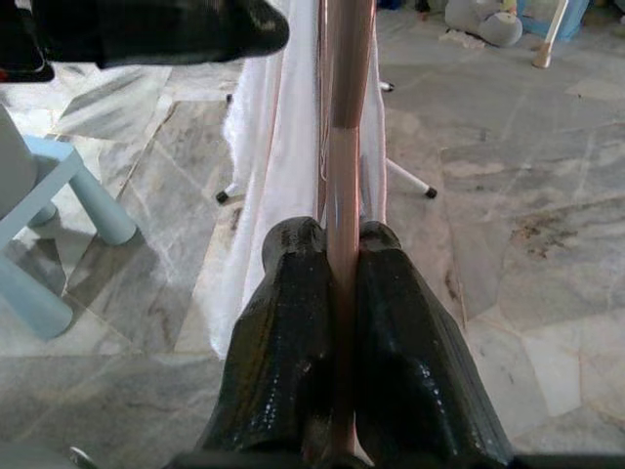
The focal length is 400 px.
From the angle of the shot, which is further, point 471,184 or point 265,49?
point 471,184

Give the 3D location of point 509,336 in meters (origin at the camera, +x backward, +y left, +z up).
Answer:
(-0.886, -0.437, -0.235)

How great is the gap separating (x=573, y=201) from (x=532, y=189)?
0.11 m

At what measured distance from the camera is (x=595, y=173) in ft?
4.03

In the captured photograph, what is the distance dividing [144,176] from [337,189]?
4.126 feet

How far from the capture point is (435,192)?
3.776ft

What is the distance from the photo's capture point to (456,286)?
96.3cm

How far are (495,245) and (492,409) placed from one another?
107.8 centimetres

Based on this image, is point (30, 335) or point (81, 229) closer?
point (30, 335)

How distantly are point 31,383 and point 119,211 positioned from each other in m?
0.42

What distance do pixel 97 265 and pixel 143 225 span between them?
0.504ft

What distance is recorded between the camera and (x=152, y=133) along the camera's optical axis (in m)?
1.34

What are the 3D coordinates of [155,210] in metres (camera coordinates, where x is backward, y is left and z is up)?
(-1.122, 0.439, 0.057)

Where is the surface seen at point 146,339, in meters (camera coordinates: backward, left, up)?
(-0.891, 0.368, -0.242)

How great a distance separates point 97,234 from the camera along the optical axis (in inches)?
42.11

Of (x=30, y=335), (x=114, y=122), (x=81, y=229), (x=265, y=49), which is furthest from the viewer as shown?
(x=114, y=122)

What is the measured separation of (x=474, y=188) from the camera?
118.0 cm

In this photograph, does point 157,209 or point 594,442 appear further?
point 157,209

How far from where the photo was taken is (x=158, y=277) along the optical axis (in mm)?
989

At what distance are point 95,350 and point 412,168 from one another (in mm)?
974

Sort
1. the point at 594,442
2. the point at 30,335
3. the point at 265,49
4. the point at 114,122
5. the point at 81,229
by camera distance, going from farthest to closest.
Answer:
the point at 114,122, the point at 81,229, the point at 30,335, the point at 594,442, the point at 265,49

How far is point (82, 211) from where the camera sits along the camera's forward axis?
3.688 feet

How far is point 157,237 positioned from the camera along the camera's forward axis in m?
1.06
